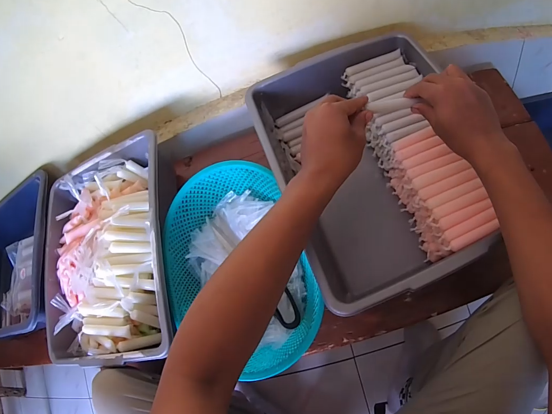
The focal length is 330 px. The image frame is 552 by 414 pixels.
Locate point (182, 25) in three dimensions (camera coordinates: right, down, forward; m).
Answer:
(-0.162, -0.302, 0.465)

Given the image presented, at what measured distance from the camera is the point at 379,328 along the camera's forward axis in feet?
1.46

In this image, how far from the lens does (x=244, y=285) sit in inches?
11.72

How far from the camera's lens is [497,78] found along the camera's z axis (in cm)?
53.8

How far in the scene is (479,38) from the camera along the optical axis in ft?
1.74

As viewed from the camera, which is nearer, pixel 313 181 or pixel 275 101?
pixel 313 181

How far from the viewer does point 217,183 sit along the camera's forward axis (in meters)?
0.52

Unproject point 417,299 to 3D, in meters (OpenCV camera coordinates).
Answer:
(0.214, 0.139, 0.445)

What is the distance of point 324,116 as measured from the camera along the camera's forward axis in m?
0.37

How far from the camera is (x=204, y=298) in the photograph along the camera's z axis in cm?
29.7

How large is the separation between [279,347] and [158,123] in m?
0.51

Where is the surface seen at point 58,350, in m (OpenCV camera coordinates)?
(-0.407, 0.249, 0.452)

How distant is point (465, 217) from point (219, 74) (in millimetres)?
490

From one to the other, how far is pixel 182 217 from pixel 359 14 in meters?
0.47

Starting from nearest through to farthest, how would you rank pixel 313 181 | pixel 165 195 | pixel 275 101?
pixel 313 181, pixel 275 101, pixel 165 195

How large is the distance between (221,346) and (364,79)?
1.497ft

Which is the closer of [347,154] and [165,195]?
[347,154]

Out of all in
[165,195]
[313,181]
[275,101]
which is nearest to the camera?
[313,181]

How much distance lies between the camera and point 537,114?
2.601 ft

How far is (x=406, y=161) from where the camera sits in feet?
1.42

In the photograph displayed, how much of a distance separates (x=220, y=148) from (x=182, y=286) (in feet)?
1.00

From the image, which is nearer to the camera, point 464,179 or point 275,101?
point 464,179

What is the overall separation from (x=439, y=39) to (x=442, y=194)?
0.39 metres
